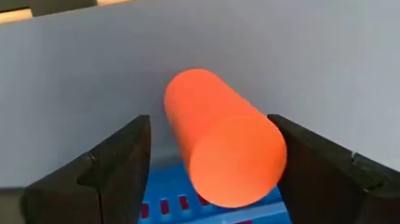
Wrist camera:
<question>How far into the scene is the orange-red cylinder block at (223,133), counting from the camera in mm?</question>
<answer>approx. 80mm</answer>
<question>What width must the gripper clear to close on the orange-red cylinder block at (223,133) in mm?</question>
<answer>approx. 26mm</answer>
